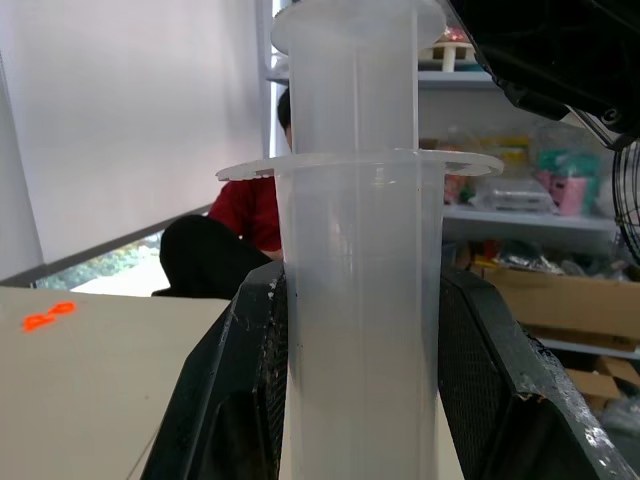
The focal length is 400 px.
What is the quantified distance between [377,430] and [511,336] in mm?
42

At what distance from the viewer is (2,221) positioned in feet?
2.39

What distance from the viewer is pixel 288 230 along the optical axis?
0.288 ft

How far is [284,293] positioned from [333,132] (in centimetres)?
3.8

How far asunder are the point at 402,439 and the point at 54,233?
943mm

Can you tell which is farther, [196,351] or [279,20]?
[279,20]

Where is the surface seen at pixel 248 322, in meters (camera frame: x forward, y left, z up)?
(0.072, 0.013, -0.014)

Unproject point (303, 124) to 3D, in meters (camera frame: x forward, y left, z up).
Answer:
(0.089, 0.003, 0.027)

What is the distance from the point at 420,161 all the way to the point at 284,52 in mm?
43

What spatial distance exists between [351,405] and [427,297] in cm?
3.0

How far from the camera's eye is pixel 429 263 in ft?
0.28

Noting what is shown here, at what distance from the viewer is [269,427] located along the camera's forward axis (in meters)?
0.06

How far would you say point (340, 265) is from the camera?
83 mm

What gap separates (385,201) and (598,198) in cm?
161.0

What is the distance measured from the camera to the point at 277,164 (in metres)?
0.08

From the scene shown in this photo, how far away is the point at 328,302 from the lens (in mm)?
85

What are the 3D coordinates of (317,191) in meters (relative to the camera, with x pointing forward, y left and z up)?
(0.082, 0.000, 0.011)

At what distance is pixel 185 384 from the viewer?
0.202 feet

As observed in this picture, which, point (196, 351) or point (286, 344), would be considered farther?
point (286, 344)

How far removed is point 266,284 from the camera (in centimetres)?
8.4
